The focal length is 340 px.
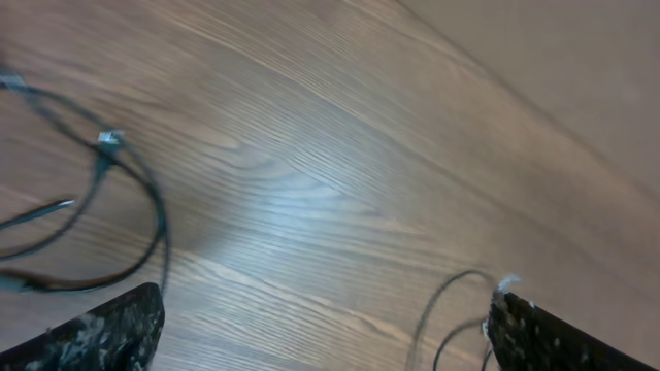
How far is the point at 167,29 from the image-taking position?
33.1cm

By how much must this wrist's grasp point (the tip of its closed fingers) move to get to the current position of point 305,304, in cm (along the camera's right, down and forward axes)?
(-2.7, 9.9, 27.9)

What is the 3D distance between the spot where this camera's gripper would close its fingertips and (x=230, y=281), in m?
0.279

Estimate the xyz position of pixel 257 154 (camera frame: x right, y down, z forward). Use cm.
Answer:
(-7.9, -3.4, 35.9)

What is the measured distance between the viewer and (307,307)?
14.77 inches

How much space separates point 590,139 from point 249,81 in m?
0.559

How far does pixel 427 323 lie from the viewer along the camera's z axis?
432mm

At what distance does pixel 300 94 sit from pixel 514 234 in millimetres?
368

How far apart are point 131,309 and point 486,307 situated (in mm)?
492

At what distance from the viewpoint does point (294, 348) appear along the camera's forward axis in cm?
36.9

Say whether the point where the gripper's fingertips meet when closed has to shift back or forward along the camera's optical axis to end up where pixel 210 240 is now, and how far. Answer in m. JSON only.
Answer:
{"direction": "forward", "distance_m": 0.245}

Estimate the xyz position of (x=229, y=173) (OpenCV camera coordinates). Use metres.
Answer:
(-0.106, -0.013, 0.349)

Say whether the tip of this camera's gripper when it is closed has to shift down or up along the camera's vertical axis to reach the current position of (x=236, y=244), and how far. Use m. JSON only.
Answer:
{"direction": "down", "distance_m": 0.027}

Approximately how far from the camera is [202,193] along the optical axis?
33.8cm

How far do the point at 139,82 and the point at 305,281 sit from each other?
0.265 meters

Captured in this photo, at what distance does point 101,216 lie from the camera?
1.005 feet

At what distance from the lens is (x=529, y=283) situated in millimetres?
501

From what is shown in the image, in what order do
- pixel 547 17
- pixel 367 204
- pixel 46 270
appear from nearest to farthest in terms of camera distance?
pixel 46 270 → pixel 367 204 → pixel 547 17

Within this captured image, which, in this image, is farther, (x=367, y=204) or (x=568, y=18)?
(x=568, y=18)

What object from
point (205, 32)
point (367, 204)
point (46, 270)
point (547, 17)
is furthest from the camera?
point (547, 17)

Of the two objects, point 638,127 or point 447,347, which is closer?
point 447,347

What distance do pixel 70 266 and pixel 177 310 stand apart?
0.102m

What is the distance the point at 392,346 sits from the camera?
0.413 metres

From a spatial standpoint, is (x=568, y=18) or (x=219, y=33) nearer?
(x=219, y=33)

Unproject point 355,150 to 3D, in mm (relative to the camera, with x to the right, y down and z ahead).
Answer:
(29, -42, 401)

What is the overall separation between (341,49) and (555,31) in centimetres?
36.2

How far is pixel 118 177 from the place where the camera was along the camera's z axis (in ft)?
1.023
